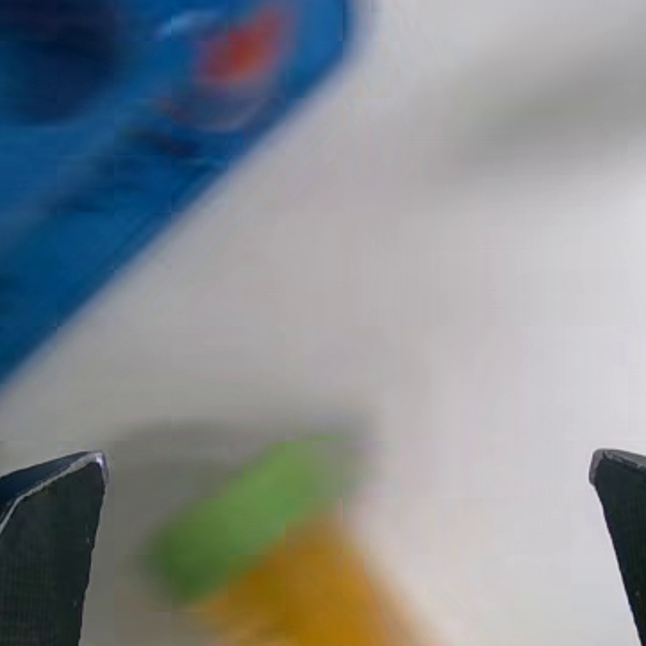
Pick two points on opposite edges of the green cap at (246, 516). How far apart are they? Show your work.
Real span ≈ 1.2 cm
Opposite edges: (224, 487), (270, 549)
Span in pixels = √((270 - 224)² + (549 - 487)²) = 77 px
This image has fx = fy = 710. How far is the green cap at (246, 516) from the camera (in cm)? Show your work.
Distance = focal length · real span / span in pixels = 710 · 1.2 / 77 = 11.1 cm
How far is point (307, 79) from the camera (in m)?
0.148
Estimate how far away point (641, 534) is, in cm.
8.8
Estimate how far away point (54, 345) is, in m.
0.140
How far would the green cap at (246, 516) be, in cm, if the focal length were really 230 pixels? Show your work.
Distance = focal length · real span / span in pixels = 230 · 1.2 / 77 = 3.6 cm
